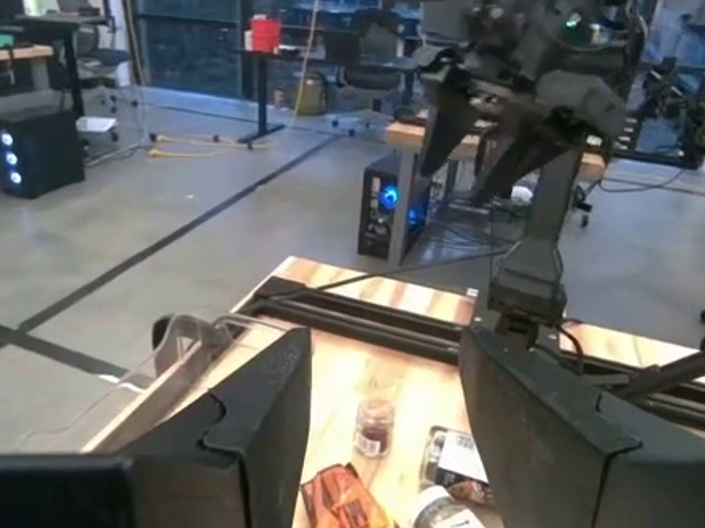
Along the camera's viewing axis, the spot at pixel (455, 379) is 67.6 centimetres out.
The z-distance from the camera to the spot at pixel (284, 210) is 344.6 centimetres.
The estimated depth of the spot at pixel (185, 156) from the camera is 432.5 centimetres.
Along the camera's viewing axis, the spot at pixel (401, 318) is 76.5 centimetres out.
